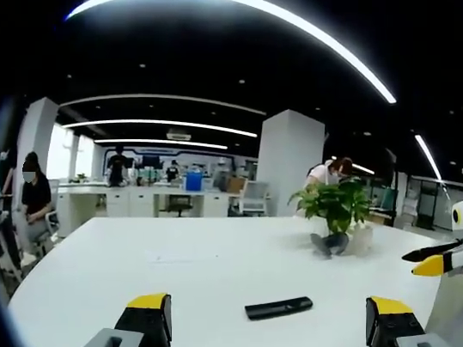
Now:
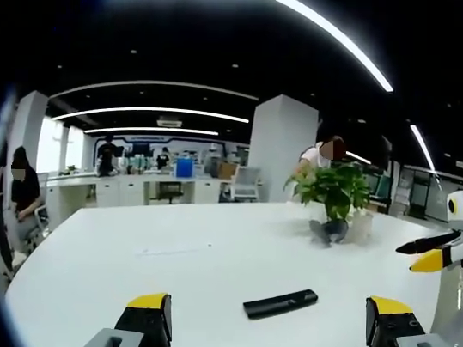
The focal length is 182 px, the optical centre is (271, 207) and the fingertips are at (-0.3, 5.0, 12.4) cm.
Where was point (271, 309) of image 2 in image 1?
[271, 312]
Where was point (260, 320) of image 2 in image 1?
[261, 322]
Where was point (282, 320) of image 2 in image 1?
[281, 323]
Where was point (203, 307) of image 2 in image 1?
[207, 310]
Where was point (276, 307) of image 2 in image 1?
[275, 311]
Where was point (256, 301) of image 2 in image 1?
[257, 305]
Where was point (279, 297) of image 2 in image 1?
[278, 302]
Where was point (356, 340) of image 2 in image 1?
[356, 343]
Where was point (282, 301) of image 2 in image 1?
[280, 306]
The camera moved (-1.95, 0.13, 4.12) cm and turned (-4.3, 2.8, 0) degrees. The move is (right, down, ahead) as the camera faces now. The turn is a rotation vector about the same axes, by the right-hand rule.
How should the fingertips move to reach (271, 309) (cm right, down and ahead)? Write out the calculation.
Same point in image 1: (271, 312)
Lens distortion: too large to triangulate
Estimated depth: about 29.1 cm
Right of the camera: about 0.1 cm
Down from the camera: about 18.4 cm
From the fingertips = (right, down, depth) - fingertips = (0.1, 18.4, 29.1) - (-0.3, 5.0, 12.4) = (0.4, 13.4, 16.7) cm
Between the fingers? no
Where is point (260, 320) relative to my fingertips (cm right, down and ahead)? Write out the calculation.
Same point in image 1: (261, 322)
Lens distortion: too large to triangulate
Estimated depth: about 27.3 cm
Right of the camera: about -1.9 cm
Down from the camera: about 19.8 cm
From the fingertips = (right, down, depth) - fingertips = (-1.9, 19.8, 27.3) - (-0.3, 5.0, 12.4) = (-1.6, 14.8, 14.9) cm
Between the fingers? no
